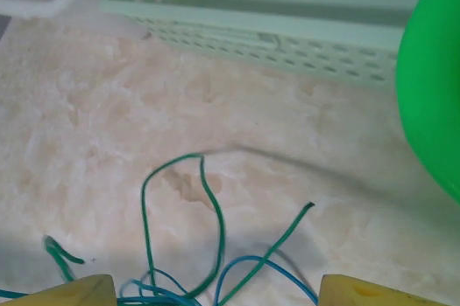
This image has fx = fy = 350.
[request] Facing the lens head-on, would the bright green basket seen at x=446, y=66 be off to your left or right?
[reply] left
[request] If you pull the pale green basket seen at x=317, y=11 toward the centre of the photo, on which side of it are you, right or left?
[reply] left
